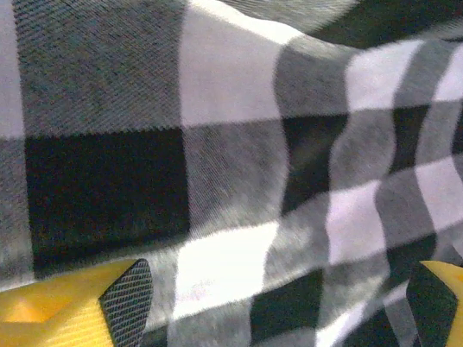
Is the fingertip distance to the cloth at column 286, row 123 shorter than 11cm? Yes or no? Yes.
